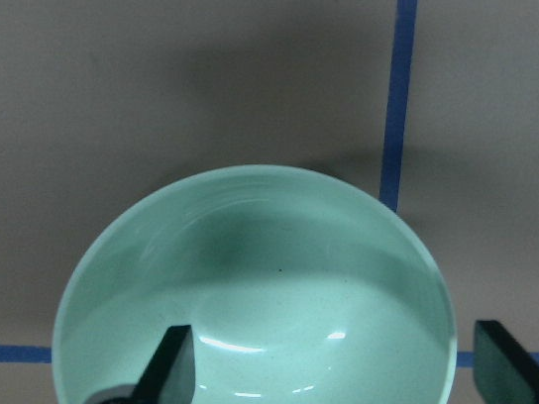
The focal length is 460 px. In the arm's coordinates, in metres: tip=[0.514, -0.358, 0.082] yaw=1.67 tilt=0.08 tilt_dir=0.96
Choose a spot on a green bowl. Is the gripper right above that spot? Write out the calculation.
Green bowl: at (310, 295)
Going straight down, the gripper lands at: (313, 265)
Offset right in the image ≈ -0.001 m
Offset up in the image ≈ -0.015 m
Image right, in the arm's axes = (cos(yaw), sin(yaw)) = (cos(1.67), sin(1.67)) = (-0.099, 0.995)
Image up, in the arm's axes = (-sin(yaw), cos(yaw)) = (-0.995, -0.099)
Move = offset right × image right + offset up × image up = -0.001 × (-0.099, 0.995) + (-0.015) × (-0.995, -0.099) = (0.015, 0.000) m
Target = tip + move = (0.514, -0.358) + (0.015, 0.000) = (0.529, -0.358) m
Distance to move = √(0.015² + 0.000²) = 0.015 m
Lined up (within 0.02 m)? 0.015 < 0.02, so yes
